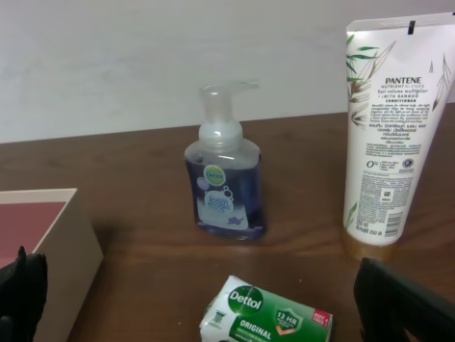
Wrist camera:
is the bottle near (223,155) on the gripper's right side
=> yep
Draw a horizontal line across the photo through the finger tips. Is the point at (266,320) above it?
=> nope
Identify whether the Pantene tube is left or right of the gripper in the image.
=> right
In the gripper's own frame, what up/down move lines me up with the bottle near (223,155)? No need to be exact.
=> down 4 centimeters
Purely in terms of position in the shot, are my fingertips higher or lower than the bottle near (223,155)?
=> lower
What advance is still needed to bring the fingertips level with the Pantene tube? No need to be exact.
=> approx. 15 centimeters
